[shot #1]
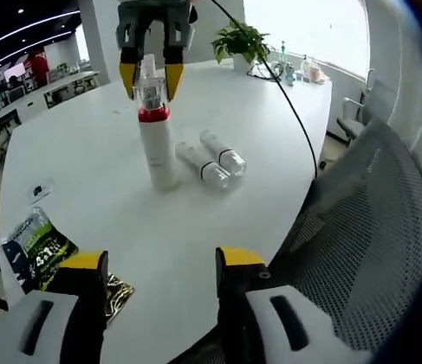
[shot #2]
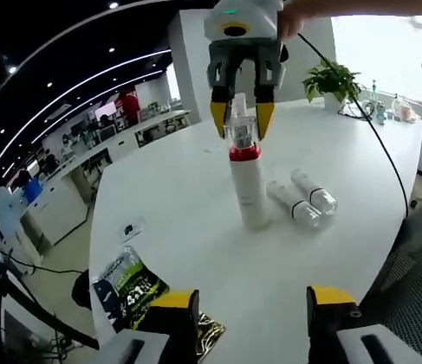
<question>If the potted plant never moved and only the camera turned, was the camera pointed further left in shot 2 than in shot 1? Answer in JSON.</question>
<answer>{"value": "yes"}</answer>
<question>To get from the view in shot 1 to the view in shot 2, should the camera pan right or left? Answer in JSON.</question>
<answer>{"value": "left"}</answer>
